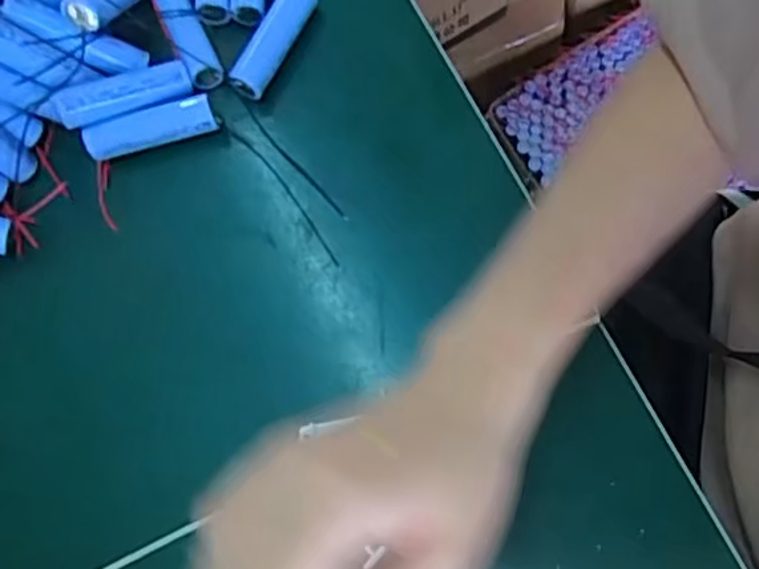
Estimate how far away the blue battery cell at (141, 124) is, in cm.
38.5
